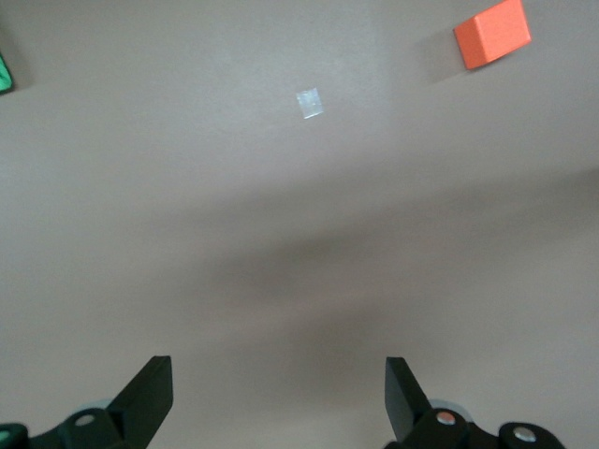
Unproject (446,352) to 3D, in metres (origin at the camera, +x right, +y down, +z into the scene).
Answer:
(0.208, 0.178, 0.520)

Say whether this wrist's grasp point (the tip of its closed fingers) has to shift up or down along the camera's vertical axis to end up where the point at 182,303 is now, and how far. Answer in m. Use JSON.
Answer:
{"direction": "down", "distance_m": 0.038}

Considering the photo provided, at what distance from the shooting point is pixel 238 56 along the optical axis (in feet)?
1.352

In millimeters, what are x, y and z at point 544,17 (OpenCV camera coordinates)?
(279, -244, 415)

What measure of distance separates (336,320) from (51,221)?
388 millimetres

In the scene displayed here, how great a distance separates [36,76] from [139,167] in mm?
147

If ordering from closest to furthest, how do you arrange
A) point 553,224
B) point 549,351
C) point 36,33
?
point 36,33 < point 553,224 < point 549,351

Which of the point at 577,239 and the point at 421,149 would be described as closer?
the point at 421,149

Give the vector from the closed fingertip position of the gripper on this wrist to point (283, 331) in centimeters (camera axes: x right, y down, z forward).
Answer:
(-1.6, 8.0, 33.6)

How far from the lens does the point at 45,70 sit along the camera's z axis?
407mm

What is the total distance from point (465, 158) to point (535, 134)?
92mm

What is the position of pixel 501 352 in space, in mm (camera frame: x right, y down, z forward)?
(289, 180, 524)

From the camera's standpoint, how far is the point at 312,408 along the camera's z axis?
1.753 feet

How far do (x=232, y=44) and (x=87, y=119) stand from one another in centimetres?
19.1

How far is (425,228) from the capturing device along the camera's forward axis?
0.473 meters

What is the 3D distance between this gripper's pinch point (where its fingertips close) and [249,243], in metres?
0.312

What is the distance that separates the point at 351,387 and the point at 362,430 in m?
0.080

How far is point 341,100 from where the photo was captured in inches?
16.88

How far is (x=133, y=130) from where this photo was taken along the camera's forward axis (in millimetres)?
427

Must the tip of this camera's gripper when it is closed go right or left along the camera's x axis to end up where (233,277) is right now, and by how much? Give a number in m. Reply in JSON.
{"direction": "left", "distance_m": 0.080}

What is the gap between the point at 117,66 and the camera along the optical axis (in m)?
0.409

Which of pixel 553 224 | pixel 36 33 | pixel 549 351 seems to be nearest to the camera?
pixel 36 33

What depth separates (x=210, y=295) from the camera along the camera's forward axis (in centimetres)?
48.3

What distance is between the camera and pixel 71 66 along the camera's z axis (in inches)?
16.01

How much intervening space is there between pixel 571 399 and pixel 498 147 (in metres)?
0.412

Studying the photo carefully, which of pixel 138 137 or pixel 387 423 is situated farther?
pixel 387 423

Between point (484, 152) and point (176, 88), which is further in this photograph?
point (484, 152)
